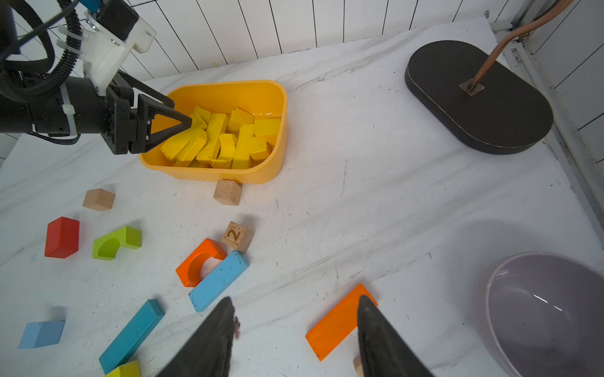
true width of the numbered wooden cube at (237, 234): 38 millimeters
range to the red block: 366 millimeters
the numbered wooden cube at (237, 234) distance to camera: 298 millimeters
